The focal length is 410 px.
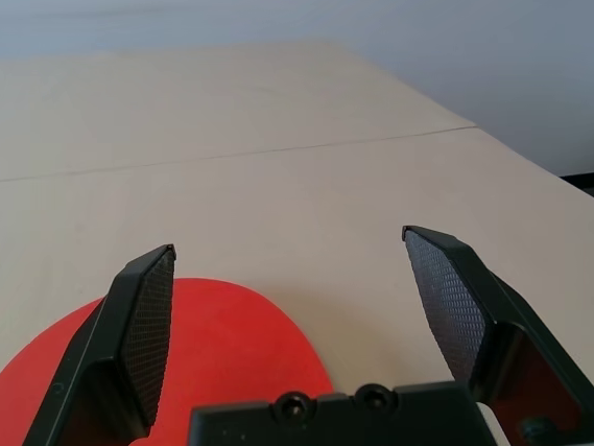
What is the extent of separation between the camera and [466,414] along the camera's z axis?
64 millimetres

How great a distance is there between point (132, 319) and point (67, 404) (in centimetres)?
2.2

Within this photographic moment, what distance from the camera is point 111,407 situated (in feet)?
0.273

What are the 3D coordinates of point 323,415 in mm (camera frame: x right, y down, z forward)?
(4, 30, 64)

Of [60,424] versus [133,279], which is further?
[133,279]

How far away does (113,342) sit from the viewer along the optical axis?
82mm

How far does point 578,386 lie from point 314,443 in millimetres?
49

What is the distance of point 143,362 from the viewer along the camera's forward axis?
92 millimetres

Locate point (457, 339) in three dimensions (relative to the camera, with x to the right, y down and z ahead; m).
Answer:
(0.039, 0.029, 0.101)

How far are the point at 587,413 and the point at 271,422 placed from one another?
5.3cm

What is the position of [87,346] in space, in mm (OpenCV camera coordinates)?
(-41, 24, 80)

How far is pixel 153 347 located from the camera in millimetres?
101

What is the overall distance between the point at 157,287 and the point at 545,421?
0.296 feet

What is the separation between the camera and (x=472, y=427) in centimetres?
6.2

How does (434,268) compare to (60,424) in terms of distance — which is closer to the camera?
(60,424)

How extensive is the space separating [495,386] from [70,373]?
0.293ft

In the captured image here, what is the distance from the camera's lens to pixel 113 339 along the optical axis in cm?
8.2

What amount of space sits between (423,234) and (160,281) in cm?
7.7

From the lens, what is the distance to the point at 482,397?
0.095 metres

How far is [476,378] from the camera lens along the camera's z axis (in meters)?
0.093
